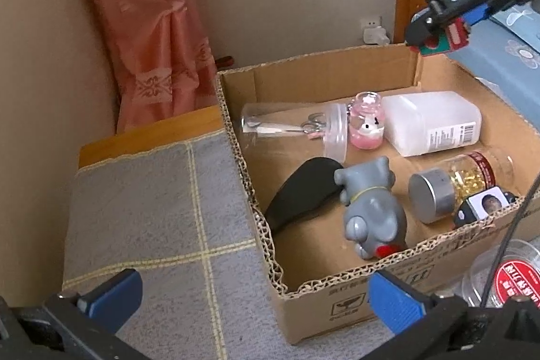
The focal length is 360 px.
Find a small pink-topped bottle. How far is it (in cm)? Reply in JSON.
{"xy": [366, 113], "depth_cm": 29.9}
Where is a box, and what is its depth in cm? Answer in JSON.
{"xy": [319, 286], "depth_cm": 16.8}
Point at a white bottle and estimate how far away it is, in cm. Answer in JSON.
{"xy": [432, 121], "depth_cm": 27.8}
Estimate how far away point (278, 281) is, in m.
0.173
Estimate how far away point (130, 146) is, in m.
0.389
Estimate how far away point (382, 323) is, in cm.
22.5
